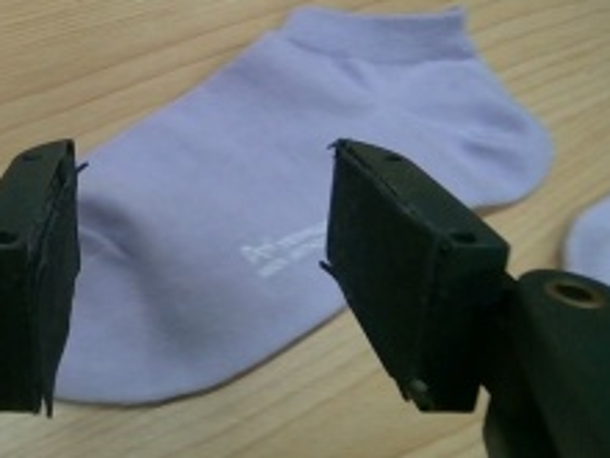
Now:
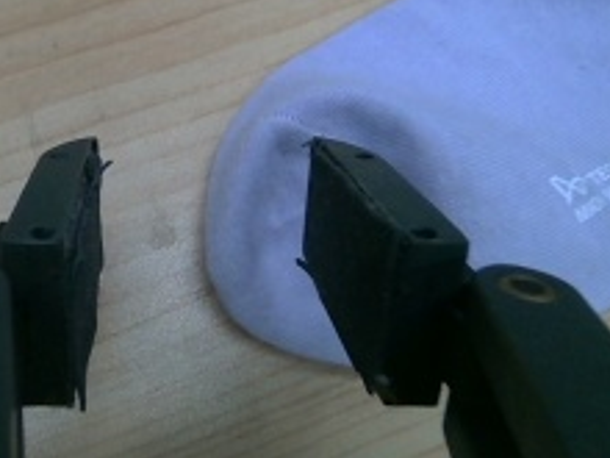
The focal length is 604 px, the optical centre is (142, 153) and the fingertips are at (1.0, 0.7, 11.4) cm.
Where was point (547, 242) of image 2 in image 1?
[233, 296]
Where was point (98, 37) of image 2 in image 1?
out of view
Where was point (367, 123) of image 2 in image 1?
[101, 215]
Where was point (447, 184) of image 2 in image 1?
[157, 257]
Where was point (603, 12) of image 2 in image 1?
[308, 115]
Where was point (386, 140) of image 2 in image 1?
[114, 226]
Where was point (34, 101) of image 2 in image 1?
out of view
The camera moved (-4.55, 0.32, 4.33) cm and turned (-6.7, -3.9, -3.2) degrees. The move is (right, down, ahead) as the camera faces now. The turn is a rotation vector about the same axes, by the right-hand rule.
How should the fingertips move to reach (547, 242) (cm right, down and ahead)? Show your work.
Match in image 1: (233, 296)
Lens distortion: small
With the camera's turn undone = (233, 296) rotated by (6.7, 3.9, 3.2) degrees = (267, 230)
Parallax in x = 267 − 547 = -280 px
Pixels from centre = 267 − 142 = 125 px
Depth = (focal length × move right − pixels from centre × move ahead) / parallax = (604 × (-4.55) − 125 × 4.33) / (-280) = (-2748.2 − 541.25) / (-280) = -3289.45 / (-280) = 11.7 cm
Right of the camera = (x − centre x) × depth / focal length = (547 − 142) × 11.7 / 604 = 7.8 cm
Down from the camera = (y − centre y) × depth / focal length = (242 − 153) × 11.7 / 604 = 1.7 cm
Offset = (right, down, depth) − fingertips = (7.8, 1.7, 11.7) − (1.0, 0.7, 11.4) = (6.8, 1.0, 0.3) cm
Would the fingertips close on that exact spot? no
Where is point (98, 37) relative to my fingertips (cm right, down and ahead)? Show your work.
Match in image 1: out of view, so can't triangulate
Estimated depth ≈ 14.8 cm
Right of the camera = (x − centre x) × depth / focal length = (98 − 142) × 14.8 / 604 = -1.1 cm
Down from the camera = (y − centre y) × depth / focal length = (37 − 153) × 14.8 / 604 = -2.8 cm
Offset = (right, down, depth) − fingertips = (-1.1, -2.8, 14.8) − (1.0, 0.7, 11.4) = (-2.1, -3.5, 3.4) cm
Would the fingertips close on that exact spot? no
